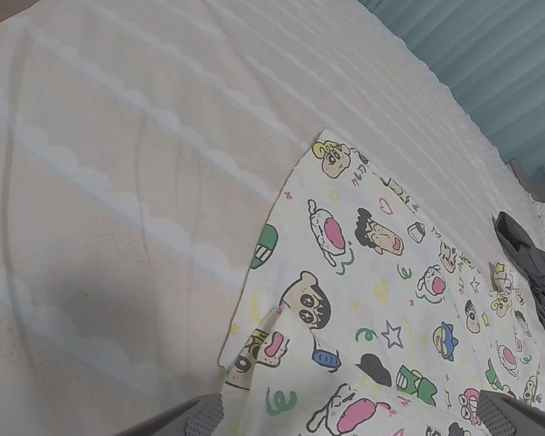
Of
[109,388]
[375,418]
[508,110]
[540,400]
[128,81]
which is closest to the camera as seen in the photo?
[109,388]

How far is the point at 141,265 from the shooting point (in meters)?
0.15

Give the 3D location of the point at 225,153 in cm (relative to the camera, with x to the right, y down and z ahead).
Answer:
(-3.8, -5.1, 22.1)

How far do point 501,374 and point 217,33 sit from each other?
587 mm

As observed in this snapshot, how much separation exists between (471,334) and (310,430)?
26.5cm

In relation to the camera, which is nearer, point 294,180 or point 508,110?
point 294,180

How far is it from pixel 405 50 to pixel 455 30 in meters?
0.44

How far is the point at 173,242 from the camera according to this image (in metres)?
0.17

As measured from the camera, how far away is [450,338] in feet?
0.75

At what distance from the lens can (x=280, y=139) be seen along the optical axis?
10.21 inches

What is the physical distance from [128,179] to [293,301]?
134mm

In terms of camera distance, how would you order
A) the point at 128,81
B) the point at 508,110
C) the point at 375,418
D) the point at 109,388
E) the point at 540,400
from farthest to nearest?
the point at 508,110 > the point at 540,400 > the point at 128,81 > the point at 375,418 > the point at 109,388

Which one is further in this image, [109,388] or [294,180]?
[294,180]

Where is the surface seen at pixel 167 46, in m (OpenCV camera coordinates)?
(-0.111, -0.171, 0.256)

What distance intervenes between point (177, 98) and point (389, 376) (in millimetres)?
283

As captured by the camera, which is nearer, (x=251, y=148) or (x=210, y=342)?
(x=210, y=342)

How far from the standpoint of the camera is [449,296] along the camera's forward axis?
0.26 m

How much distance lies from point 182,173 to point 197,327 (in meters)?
0.10

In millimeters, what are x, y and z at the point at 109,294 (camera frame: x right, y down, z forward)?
(-88, 36, 135)

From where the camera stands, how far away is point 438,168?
443 mm

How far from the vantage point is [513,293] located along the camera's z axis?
38.0 cm

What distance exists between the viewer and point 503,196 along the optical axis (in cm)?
66.6

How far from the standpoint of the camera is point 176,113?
0.717ft
